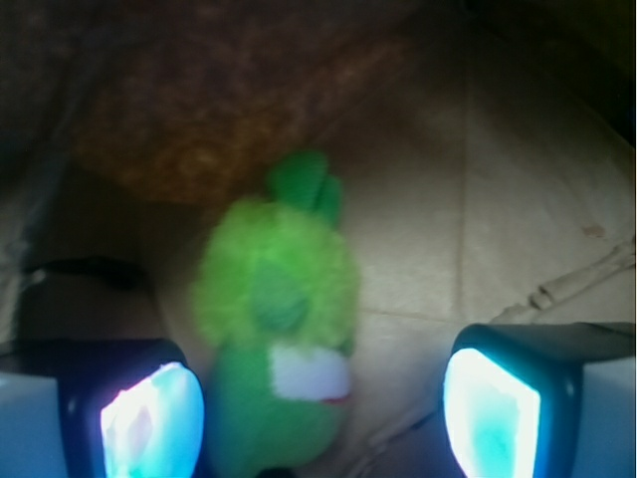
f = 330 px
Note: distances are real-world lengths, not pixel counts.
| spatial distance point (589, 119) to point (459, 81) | 45 mm |
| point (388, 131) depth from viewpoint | 115 mm |
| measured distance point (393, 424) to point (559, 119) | 113 mm |
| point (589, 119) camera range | 99 mm |
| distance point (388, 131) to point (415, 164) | 15 mm |
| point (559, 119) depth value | 102 mm |
